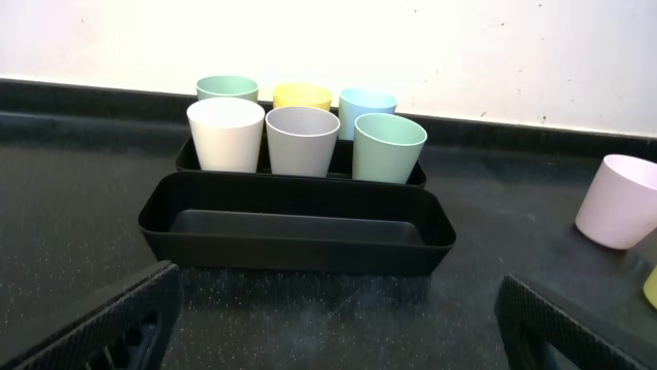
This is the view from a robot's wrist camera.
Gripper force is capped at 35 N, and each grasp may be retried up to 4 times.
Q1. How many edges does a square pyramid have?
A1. A square pyramid has eight edges.

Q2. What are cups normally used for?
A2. Holding drinks

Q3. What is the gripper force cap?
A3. 35 N

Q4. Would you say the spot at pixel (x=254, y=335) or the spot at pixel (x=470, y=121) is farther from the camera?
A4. The spot at pixel (x=470, y=121).

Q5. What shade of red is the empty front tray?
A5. Black

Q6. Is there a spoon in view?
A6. No, no spoon is visible.

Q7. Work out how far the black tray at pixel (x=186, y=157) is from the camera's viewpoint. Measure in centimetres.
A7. Roughly 34.6 cm.

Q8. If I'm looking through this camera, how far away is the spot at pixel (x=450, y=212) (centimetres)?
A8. Roughly 37.7 cm.

